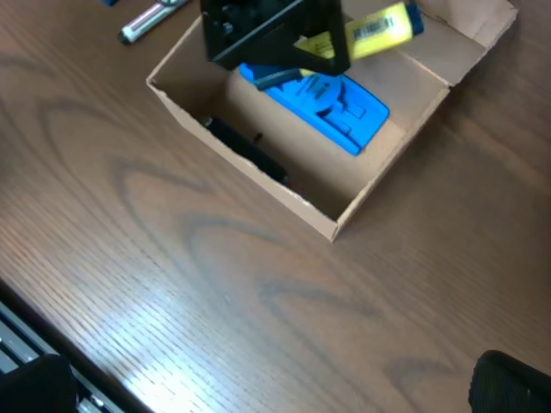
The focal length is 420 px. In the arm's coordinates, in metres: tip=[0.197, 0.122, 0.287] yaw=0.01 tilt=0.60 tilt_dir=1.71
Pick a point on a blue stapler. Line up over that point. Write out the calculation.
Blue stapler: pixel (329, 101)
Where the gripper would land: (298, 321)
Error right in the picture ≈ 0.031 m
Error up in the picture ≈ 0.201 m
Picture right, in the arm's axes = (cos(yaw), sin(yaw)) = (cos(0.01), sin(0.01)) = (1.000, 0.010)
Picture up, in the arm's axes = (-sin(yaw), cos(yaw)) = (-0.010, 1.000)
Move = error right × picture right + error up × picture up = 0.031 × (1.000, 0.010) + 0.201 × (-0.010, 1.000) = (0.029, 0.201) m
New position = tip + move = (0.197, 0.122) + (0.029, 0.201) = (0.226, 0.323) m
Length of the move = √(0.029² + 0.201²) = 0.203 m
Already lined up (within 0.02 m)? 0.203 ≥ 0.02, so no
